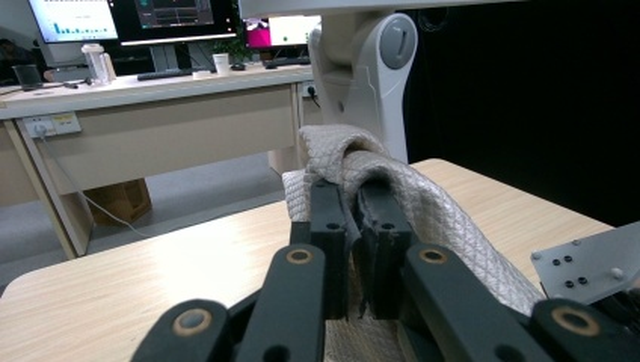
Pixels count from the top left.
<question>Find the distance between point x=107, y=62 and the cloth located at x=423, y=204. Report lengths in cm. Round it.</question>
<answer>Roughly 191 cm</answer>
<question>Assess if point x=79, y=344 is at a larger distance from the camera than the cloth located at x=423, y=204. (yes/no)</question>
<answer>Yes</answer>
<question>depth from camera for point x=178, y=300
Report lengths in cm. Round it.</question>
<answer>Roughly 40 cm</answer>
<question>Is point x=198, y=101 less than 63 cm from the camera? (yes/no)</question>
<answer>No</answer>
